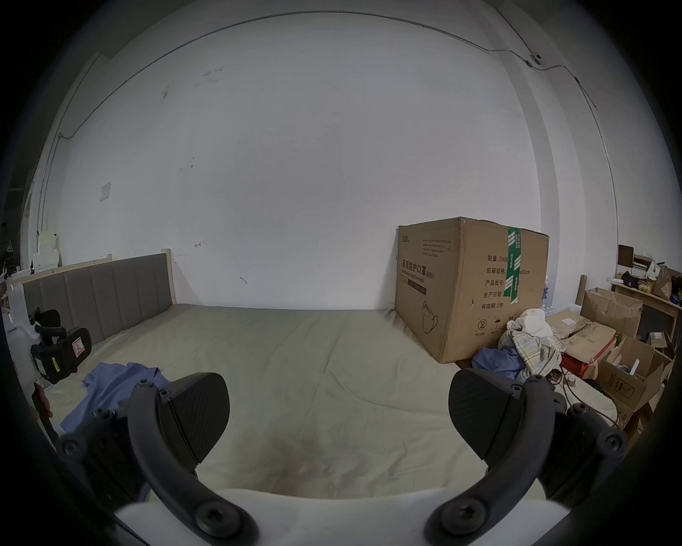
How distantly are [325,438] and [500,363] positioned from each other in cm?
54.5

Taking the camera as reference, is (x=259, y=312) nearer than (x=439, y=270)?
No

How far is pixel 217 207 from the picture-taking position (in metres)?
1.057

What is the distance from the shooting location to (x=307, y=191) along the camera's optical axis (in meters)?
1.078

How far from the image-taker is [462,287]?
1.848 feet

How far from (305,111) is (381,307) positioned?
1324mm

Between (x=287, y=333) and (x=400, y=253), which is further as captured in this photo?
(x=400, y=253)

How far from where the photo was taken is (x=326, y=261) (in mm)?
1151

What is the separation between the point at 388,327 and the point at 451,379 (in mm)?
434

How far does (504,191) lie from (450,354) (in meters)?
1.361

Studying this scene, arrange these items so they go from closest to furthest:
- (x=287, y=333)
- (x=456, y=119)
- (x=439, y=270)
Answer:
(x=439, y=270)
(x=287, y=333)
(x=456, y=119)

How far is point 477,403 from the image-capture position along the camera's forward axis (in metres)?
0.060

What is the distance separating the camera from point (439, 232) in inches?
26.20

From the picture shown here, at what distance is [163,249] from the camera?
41.91 inches

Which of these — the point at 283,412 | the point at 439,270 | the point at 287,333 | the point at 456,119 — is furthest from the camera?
the point at 456,119

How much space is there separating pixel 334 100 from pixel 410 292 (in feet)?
4.101

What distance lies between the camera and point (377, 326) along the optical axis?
3.076ft

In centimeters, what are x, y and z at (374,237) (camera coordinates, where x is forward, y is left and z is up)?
(114.3, -19.2, 20.8)

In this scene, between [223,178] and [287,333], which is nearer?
[287,333]

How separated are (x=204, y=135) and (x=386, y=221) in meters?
1.366

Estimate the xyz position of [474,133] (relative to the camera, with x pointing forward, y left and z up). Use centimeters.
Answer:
(103.7, -97.9, 103.2)

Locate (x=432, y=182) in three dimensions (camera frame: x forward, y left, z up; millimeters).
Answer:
(1098, -572, 571)

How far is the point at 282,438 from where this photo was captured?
1.067ft
